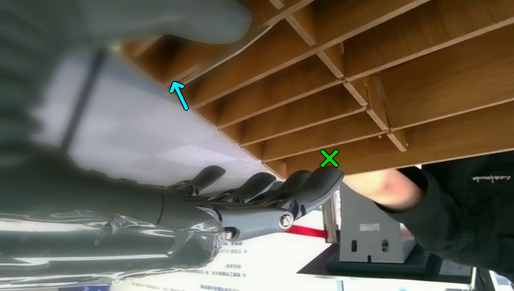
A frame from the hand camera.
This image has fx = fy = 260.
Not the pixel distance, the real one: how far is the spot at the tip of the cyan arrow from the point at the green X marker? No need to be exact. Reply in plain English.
About 15cm, straight-line.
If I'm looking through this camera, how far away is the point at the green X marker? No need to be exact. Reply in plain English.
Close to 24cm.
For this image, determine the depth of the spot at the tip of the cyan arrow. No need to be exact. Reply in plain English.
It's about 19cm away.
